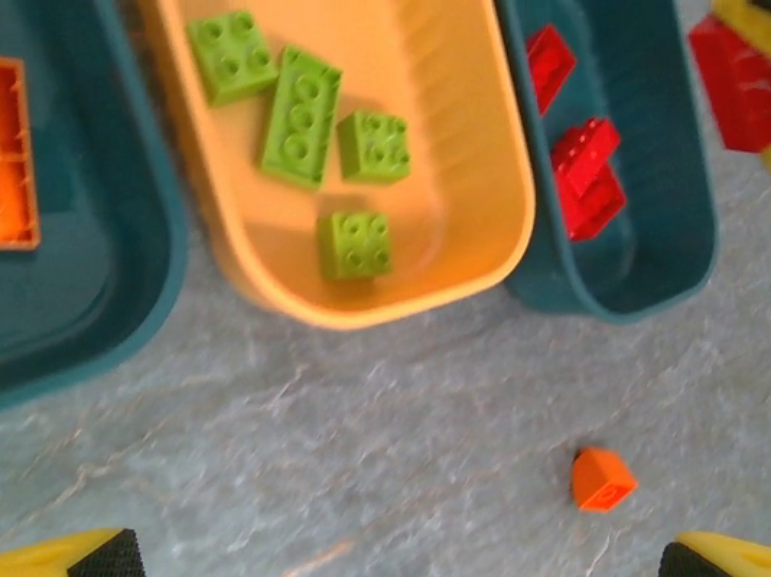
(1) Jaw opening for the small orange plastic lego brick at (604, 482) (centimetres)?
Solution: The real width of the small orange plastic lego brick at (604, 482) is roughly 4.1 cm.
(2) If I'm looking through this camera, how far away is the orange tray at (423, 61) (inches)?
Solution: The orange tray at (423, 61) sits 12.6 in from the camera.
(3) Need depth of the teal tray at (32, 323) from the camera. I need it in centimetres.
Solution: The teal tray at (32, 323) is at a depth of 22.5 cm.
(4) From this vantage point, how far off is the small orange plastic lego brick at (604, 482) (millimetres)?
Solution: Measured from the camera, the small orange plastic lego brick at (604, 482) is 374 mm away.
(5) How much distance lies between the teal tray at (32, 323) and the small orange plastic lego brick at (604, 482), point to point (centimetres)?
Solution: The real-world distance between the teal tray at (32, 323) and the small orange plastic lego brick at (604, 482) is approximately 33.6 cm.
